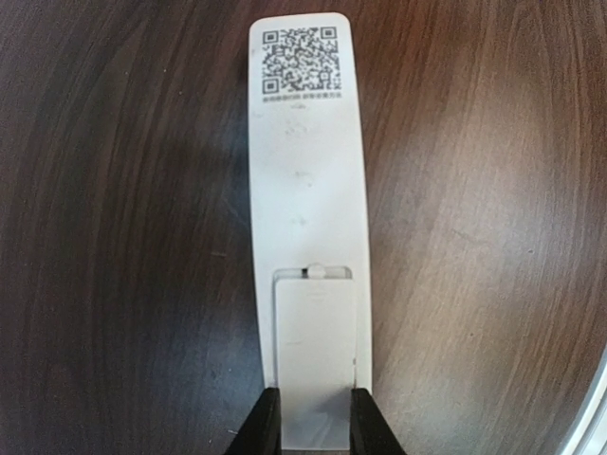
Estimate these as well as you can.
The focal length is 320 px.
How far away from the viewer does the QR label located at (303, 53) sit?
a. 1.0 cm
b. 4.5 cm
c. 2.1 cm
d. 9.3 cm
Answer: d.
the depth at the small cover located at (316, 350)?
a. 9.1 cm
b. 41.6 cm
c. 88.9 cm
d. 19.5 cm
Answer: a.
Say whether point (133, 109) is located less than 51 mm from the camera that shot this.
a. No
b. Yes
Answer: a.
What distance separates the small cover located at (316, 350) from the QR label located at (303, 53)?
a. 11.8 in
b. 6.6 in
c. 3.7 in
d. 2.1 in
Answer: c.
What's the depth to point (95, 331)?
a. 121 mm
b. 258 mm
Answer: a.
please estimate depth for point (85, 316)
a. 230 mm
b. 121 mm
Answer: b.
